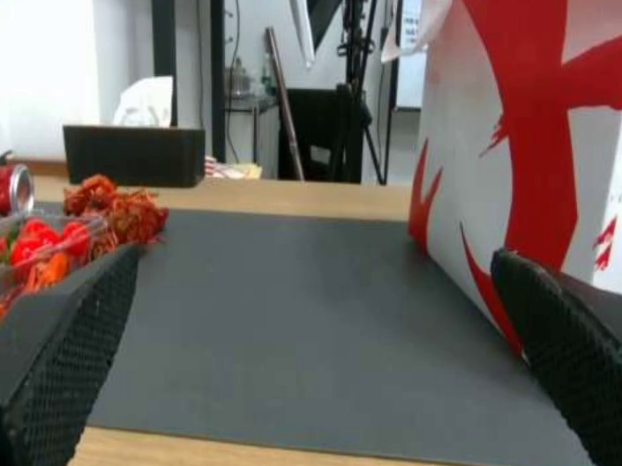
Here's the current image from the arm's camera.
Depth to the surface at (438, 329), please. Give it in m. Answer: around 0.338 m
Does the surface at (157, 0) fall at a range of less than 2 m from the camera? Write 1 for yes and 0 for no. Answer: 1
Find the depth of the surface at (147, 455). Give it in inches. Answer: around 8.3 in
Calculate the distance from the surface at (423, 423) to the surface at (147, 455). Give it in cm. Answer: around 15.0 cm
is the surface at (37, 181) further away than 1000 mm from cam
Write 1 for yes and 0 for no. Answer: 0
